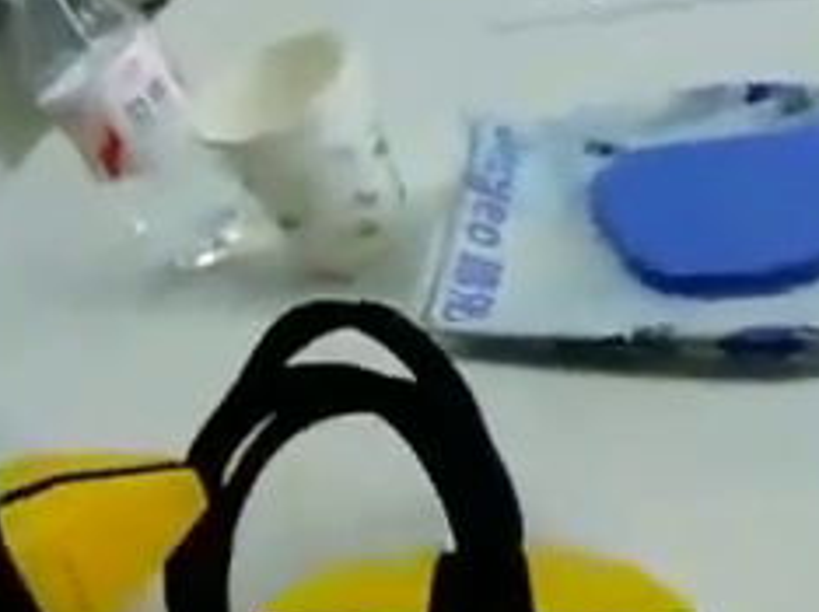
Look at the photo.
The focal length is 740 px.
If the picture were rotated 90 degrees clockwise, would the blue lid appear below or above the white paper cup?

below

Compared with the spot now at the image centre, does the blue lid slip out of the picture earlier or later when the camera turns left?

earlier

